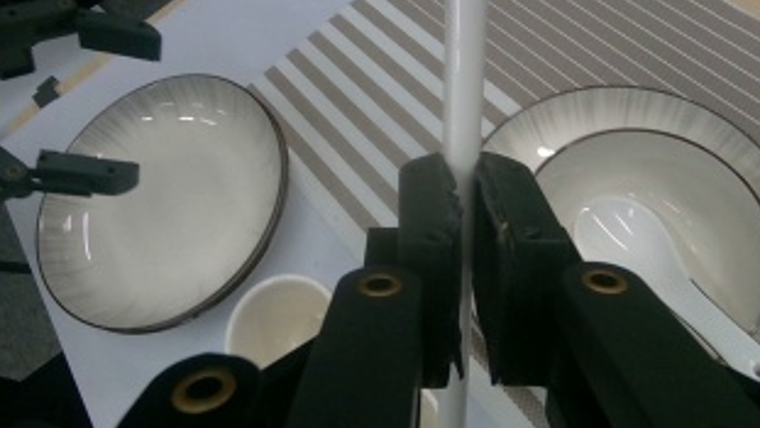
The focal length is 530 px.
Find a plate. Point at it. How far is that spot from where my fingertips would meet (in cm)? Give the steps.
Where the fingertips would meet: pixel (451, 200), depth ≈ 11.2 cm
Plate: pixel (150, 250), depth ≈ 36.9 cm
Ahead = object depth − fingertip depth = 36.9 − 11.2 = 25.7 cm
Right of the fingertips ≈ -18.9 cm
Down from the fingertips ≈ 5.4 cm
Straight-line distance = √(ahead² + right² + down²) = √(25.7² + (-18.9)² + 5.4²) = 32.4 cm
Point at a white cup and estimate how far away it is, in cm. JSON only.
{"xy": [279, 311], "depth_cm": 28.9}
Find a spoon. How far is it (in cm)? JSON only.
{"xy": [621, 231], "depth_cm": 28.1}
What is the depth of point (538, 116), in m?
0.327
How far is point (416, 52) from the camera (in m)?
0.403
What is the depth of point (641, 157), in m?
0.270
